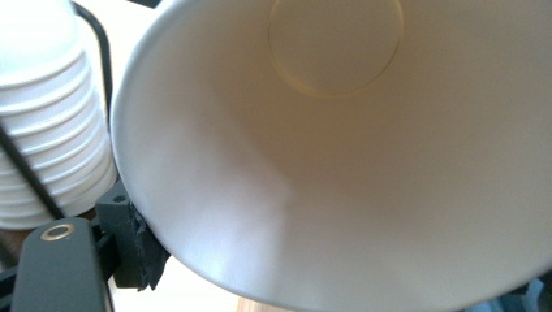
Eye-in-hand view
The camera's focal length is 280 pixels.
<question>Distance from camera to the spot at pixel <324, 252>: does it exceed 0.2 metres? Answer yes or no.</question>
<answer>no</answer>
<question>How far away from the viewer does the cup at <326, 163> sit?</question>
<answer>approximately 0.113 metres</answer>
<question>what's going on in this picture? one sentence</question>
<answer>a big, smooth, pale round object with a circular ring on it fills most of the close-up view, with a dark gripper part at the lower left and a blurry white ribbed object behind it.</answer>
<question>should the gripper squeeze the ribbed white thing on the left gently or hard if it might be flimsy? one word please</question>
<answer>gently</answer>
